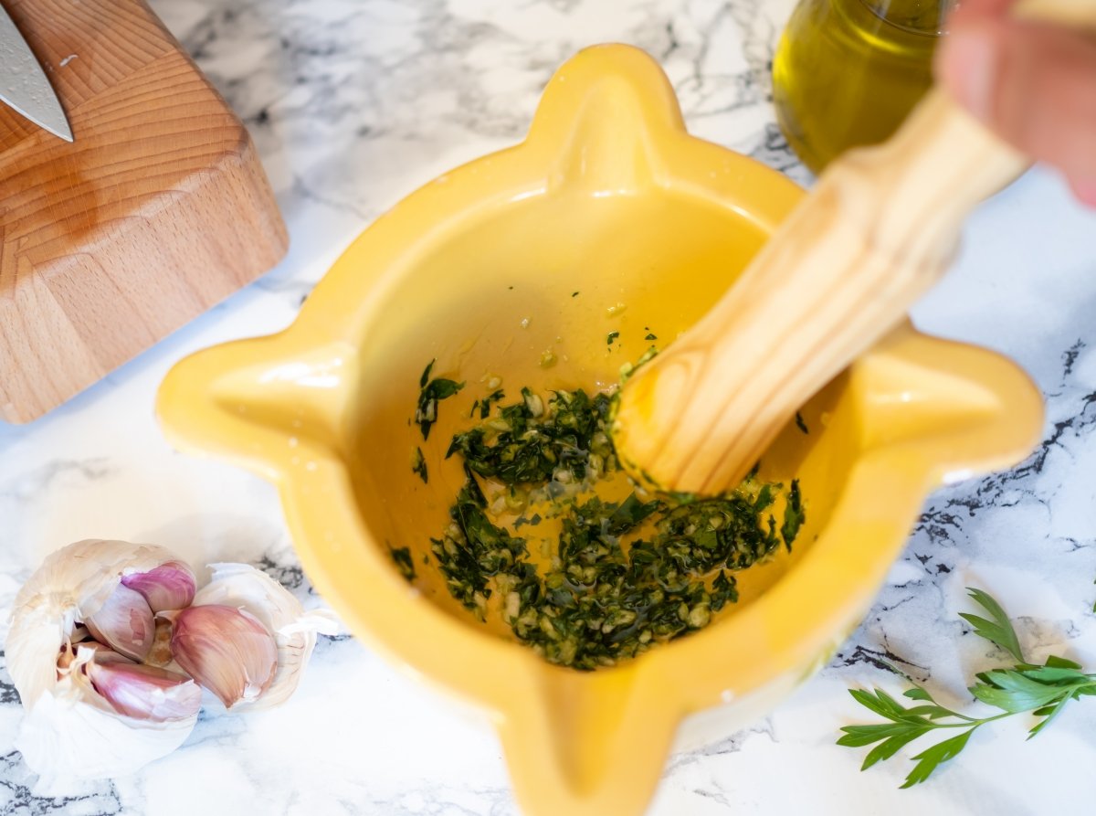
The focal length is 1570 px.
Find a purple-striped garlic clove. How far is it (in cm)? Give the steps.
Pixel: (143, 690)
Endpoints: (87, 670), (198, 706)
Apparent size = sqrt((198 - 87)**2 + (706 - 670)**2) = 117 px
Physical size ~ 2.1 cm
Depth = focal length * physical size / apparent size = 1570 * 2.1 / 117 = 28.2 cm
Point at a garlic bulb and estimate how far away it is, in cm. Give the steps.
Pixel: (142, 655)
Endpoints: (16, 688), (329, 612)
Apparent size = sqrt((329 - 16)**2 + (688 - 612)**2) = 322 px
Physical size ~ 5.9 cm
Depth = focal length * physical size / apparent size = 1570 * 5.9 / 322 = 28.8 cm
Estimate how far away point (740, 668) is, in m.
0.235
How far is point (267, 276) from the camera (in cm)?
34.7
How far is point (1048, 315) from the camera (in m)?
0.333
